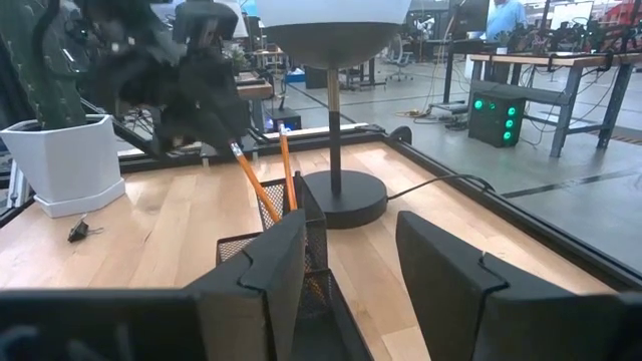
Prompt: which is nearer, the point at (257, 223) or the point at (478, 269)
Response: point at (478, 269)

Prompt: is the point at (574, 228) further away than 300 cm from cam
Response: no

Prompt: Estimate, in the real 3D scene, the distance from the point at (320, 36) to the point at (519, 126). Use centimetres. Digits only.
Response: 335.9

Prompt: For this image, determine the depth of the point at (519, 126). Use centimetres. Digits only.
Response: 310.0

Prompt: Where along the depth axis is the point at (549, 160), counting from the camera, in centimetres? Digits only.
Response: 286.0

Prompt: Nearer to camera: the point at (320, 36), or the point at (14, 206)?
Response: point at (320, 36)

